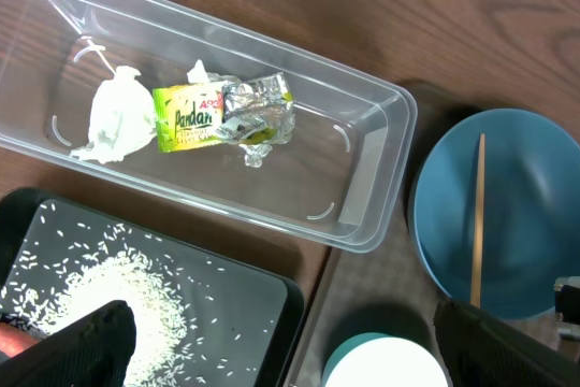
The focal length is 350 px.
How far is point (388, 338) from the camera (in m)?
0.32
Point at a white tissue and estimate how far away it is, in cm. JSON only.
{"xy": [124, 113], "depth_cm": 29.7}
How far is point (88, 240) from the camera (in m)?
0.32
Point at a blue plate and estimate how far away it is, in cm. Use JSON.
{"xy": [544, 220], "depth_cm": 37.6}
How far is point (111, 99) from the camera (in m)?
0.29
